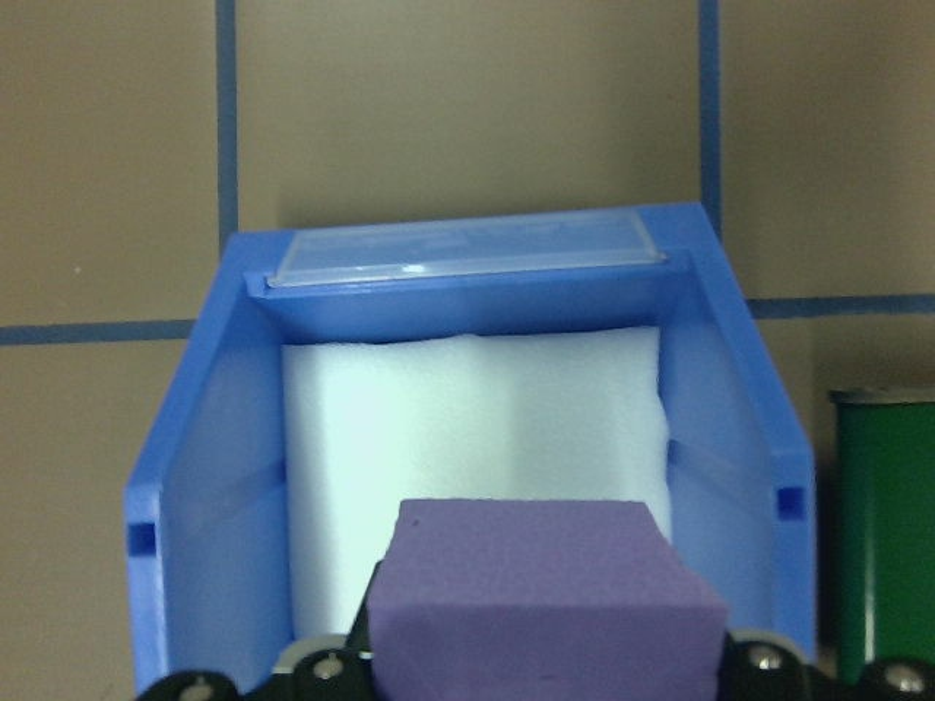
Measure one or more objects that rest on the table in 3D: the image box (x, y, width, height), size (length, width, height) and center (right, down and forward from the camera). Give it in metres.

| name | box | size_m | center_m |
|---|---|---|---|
| blue plastic bin | [126, 204, 689, 485] | [0.201, 0.172, 0.137] | [0.000, 0.033, 0.265] |

